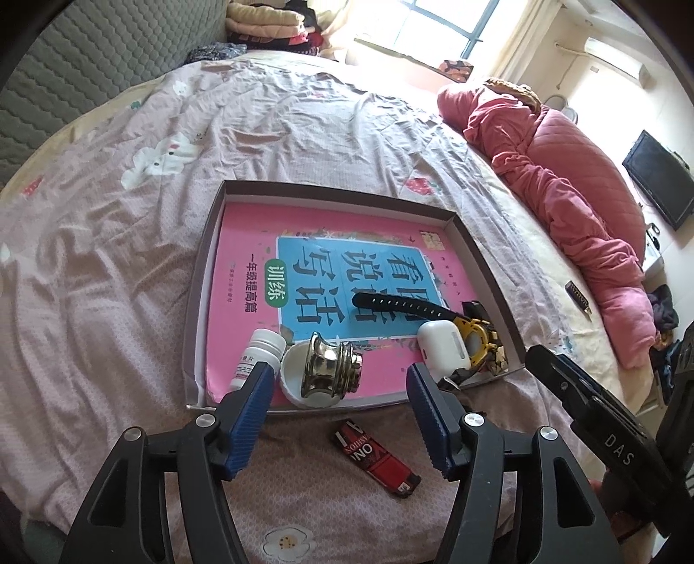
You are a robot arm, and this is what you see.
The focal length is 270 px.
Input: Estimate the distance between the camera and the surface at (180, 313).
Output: About 19.0 cm
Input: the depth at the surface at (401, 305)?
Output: About 24.5 cm
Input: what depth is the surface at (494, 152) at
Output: About 69.1 cm
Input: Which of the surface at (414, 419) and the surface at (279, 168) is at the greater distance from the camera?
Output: The surface at (279, 168)
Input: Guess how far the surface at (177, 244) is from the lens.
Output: About 21.4 cm
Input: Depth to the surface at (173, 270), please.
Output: About 20.4 cm
